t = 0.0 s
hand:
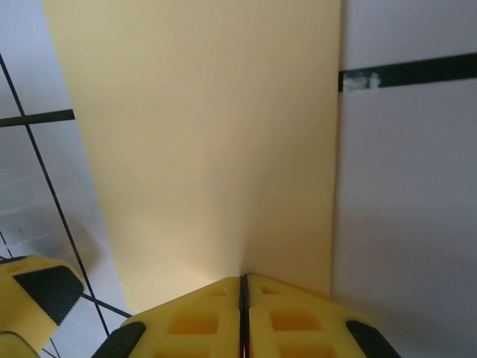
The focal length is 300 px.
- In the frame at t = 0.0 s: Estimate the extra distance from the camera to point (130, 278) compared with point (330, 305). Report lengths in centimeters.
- About 6.1 centimetres
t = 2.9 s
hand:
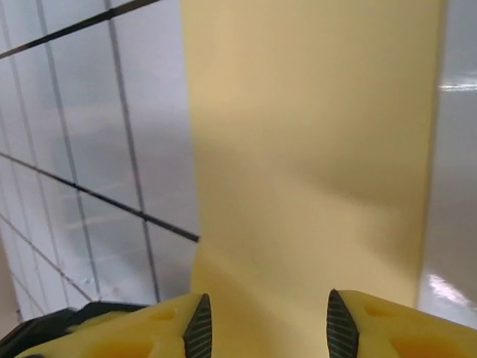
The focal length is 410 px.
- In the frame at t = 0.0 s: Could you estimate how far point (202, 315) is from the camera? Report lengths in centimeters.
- About 7.1 centimetres
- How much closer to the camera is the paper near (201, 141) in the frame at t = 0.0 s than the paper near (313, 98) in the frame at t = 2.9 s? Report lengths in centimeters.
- 2.7 centimetres
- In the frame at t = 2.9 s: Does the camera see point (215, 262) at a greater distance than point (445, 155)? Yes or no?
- Yes
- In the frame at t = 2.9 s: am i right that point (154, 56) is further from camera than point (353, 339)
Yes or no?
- Yes
